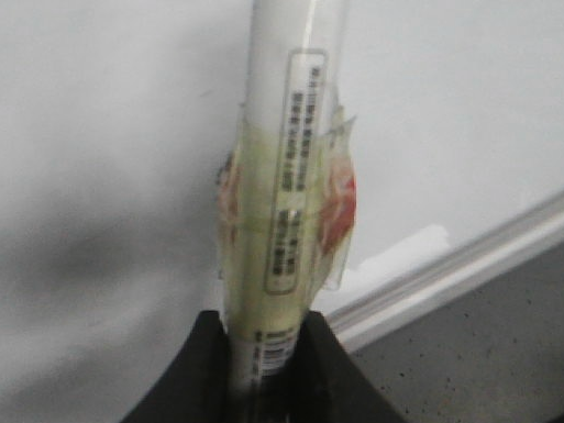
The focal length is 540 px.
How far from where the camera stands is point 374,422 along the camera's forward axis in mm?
76

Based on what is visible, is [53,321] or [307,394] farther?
[53,321]

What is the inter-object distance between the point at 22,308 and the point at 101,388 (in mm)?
43

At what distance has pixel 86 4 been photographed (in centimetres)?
12.3

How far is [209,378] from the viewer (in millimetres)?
86

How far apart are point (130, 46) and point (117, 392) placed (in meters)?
0.12

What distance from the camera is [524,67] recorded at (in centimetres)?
16.9

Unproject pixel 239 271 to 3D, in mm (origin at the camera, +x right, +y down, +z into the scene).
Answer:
(-8, 11, 99)

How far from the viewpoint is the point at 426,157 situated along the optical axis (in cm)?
17.6

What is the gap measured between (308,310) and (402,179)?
0.274ft

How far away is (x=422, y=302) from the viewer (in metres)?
0.20

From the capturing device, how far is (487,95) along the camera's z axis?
0.17 metres

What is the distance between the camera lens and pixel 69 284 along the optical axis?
0.16 meters

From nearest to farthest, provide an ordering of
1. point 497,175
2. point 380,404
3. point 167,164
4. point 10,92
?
1. point 380,404
2. point 10,92
3. point 167,164
4. point 497,175

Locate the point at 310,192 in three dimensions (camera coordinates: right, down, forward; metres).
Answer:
(0.005, -0.003, 0.092)

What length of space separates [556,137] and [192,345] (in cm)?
14.9

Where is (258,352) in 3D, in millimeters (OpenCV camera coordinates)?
(-4, 27, 104)

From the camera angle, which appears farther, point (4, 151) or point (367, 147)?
point (367, 147)

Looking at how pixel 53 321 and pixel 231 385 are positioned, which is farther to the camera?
pixel 53 321

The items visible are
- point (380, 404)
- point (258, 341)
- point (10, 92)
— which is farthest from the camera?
point (10, 92)

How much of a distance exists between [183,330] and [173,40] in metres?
0.10

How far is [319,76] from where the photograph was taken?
0.271 feet

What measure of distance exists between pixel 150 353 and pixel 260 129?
0.12 meters
